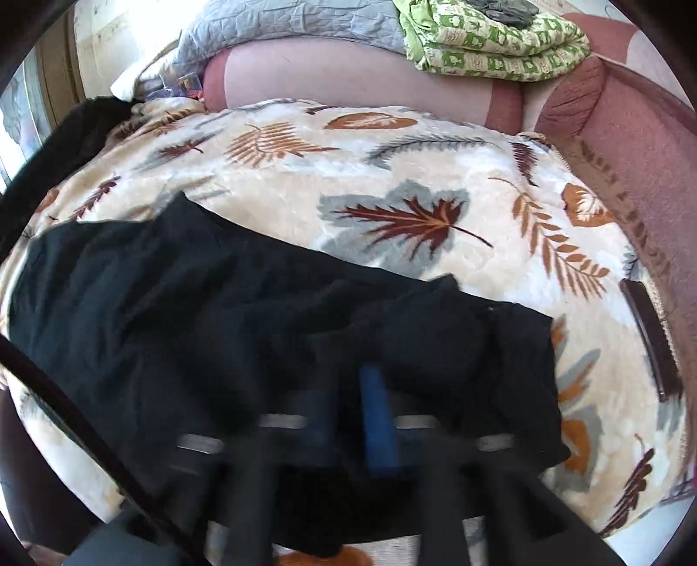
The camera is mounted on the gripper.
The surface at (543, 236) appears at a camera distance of twenty-one centimetres.
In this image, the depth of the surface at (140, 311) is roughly fourteen centimetres.
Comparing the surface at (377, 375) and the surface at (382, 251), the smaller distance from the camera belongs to the surface at (377, 375).
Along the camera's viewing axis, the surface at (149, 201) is twenty-four centimetres out.
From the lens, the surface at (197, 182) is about twenty-six centimetres away.
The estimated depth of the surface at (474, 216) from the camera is twenty-two centimetres.
